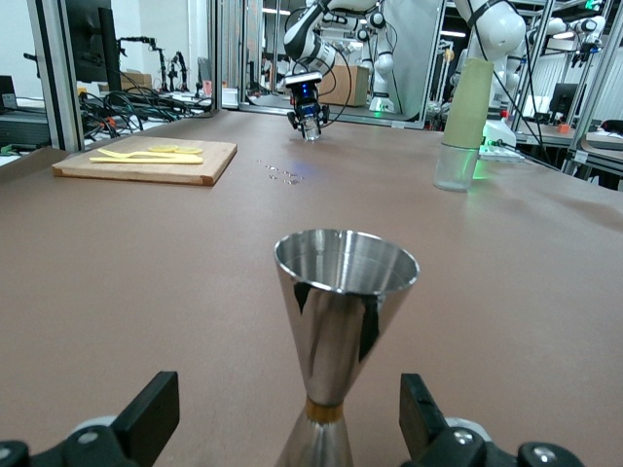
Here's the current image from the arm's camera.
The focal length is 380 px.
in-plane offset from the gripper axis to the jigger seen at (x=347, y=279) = Right: 22 mm and up: 48 mm
